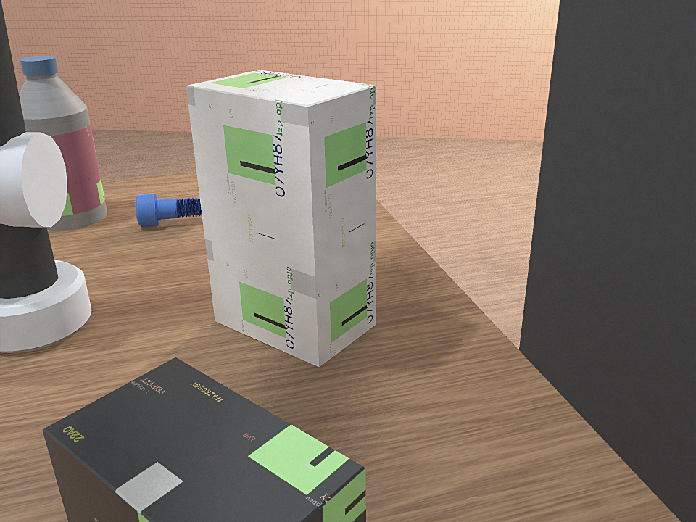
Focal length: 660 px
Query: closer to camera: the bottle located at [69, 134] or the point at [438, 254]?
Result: the bottle located at [69, 134]
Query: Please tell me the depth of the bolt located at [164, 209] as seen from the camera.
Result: 0.630 m
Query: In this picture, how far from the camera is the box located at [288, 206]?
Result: 0.388 m
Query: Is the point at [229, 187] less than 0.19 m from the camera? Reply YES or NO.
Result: NO
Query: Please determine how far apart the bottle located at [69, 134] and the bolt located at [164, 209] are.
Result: 0.107 m
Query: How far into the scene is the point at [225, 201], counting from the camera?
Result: 0.422 m
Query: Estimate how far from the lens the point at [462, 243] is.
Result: 2.053 m
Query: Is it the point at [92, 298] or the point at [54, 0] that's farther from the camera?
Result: the point at [54, 0]
